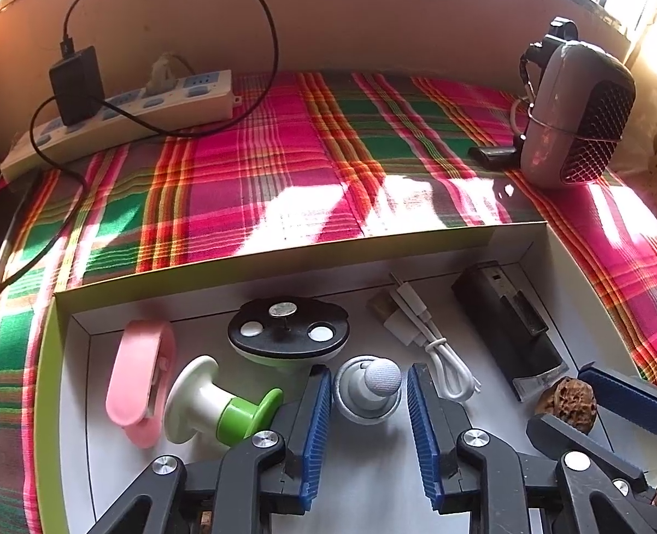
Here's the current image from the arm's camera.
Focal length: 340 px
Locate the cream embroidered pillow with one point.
not in this picture
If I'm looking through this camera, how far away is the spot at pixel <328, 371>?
114mm
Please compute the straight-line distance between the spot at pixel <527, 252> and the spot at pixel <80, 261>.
262mm
